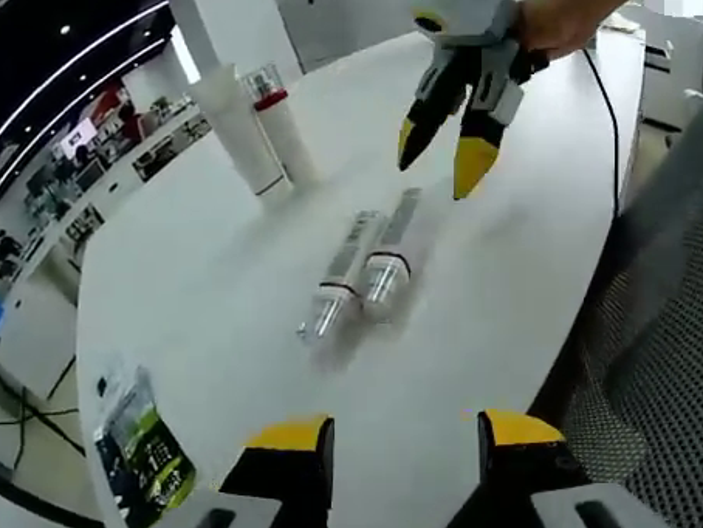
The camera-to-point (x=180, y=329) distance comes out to thirty centimetres.
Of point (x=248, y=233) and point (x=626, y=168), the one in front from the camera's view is point (x=626, y=168).
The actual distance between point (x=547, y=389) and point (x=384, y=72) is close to eighty-three centimetres.
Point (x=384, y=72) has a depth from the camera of seventy-five centimetres.
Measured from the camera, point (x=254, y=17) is two hundred eight centimetres away.
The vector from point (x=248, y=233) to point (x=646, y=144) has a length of two hundred five centimetres.
